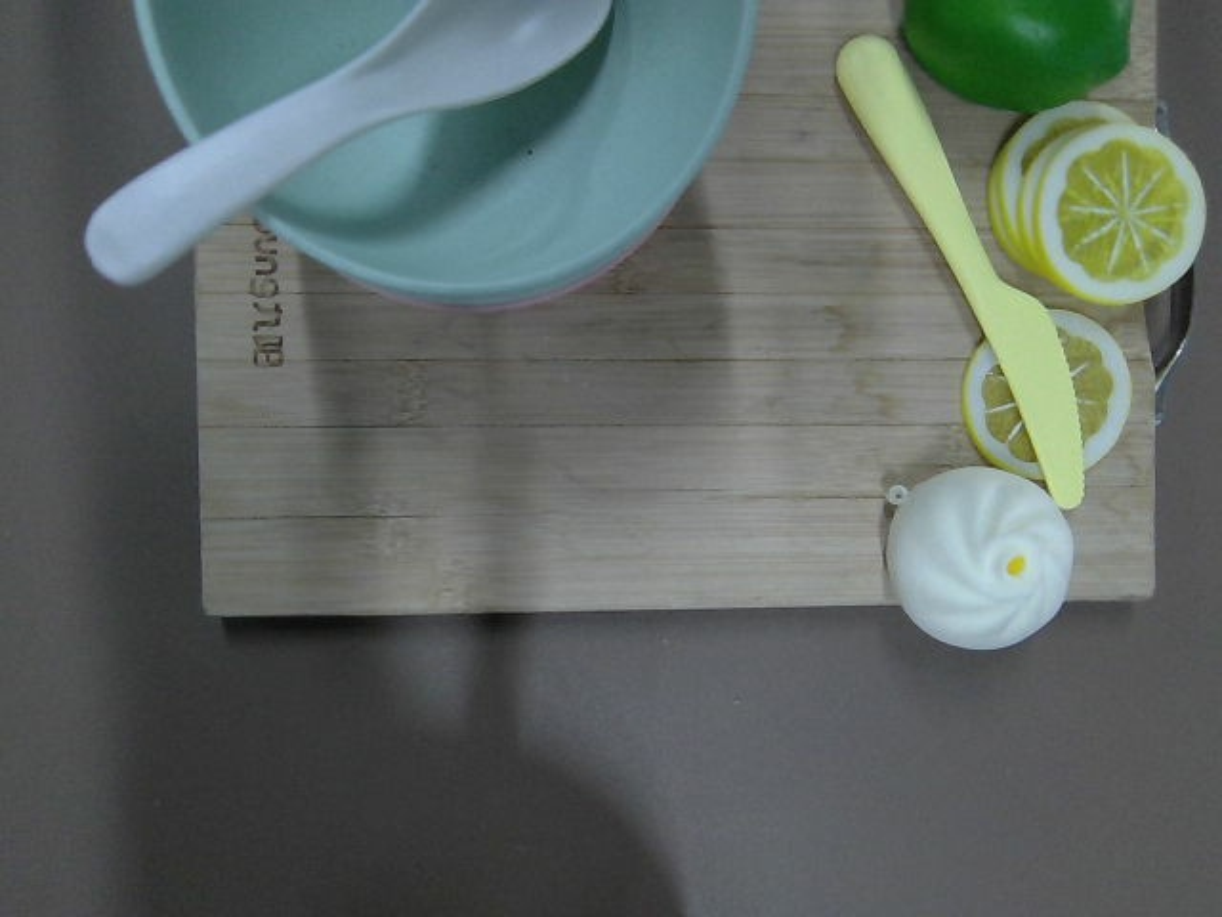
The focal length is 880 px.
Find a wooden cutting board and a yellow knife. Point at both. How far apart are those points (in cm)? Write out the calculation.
Wooden cutting board: at (680, 434), depth ~ 30.3 cm
Yellow knife: at (1016, 323), depth ~ 29.8 cm
Offset in the image plane ~ 11.9 cm
Depth offset = 30.3 - 29.8 = 0.5 cm
Straight-line distance = sqrt(offset in the image plane**2 + depth offset**2) = sqrt(11.9**2 + 0.5**2) = 11.9 cm
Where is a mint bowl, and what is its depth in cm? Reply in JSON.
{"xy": [503, 201], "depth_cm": 24.4}
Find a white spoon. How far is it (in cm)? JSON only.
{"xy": [455, 52], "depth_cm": 22.5}
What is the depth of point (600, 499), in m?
0.30
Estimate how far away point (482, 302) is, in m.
0.21
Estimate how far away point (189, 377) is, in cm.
30.7
